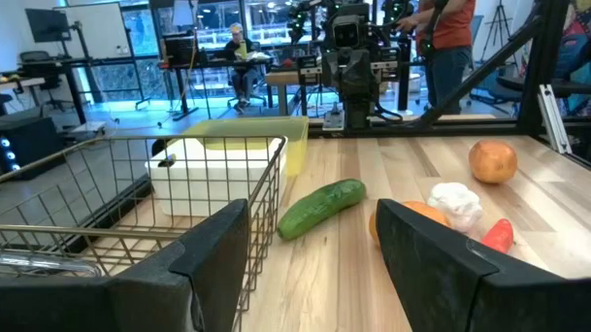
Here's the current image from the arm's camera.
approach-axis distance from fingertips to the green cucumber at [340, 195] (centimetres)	29.2
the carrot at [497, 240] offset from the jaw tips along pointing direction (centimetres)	18.6
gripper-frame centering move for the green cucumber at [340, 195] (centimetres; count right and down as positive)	[6.6, 13.7]
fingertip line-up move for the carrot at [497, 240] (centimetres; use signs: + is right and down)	[21.6, 13.7]
